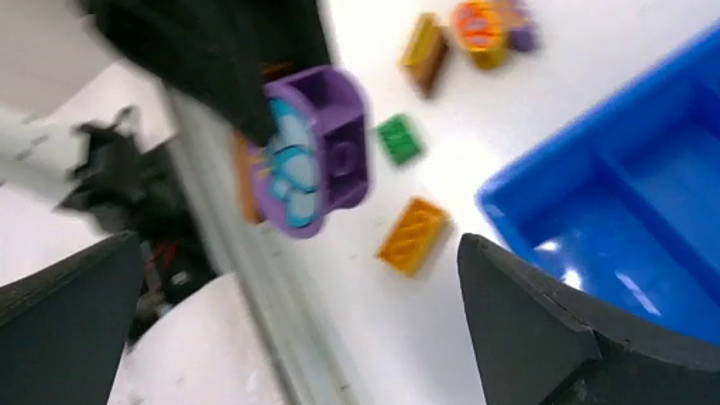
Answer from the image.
To get farther from the green brick at (397, 136), which way should the gripper slide sideways in the camera's view, left or right?
[A] left
[B] right
A
Assuming the lens faces south, is the brown lego at (428, 47) west or east of the purple lego at (309, 174)?
[A] east
[B] west
B
If the purple lego at (309, 174) is nudged a bit to the left in the camera view, does the horizontal gap between it and the brown lego at (428, 47) shrink?
[A] no
[B] yes
A
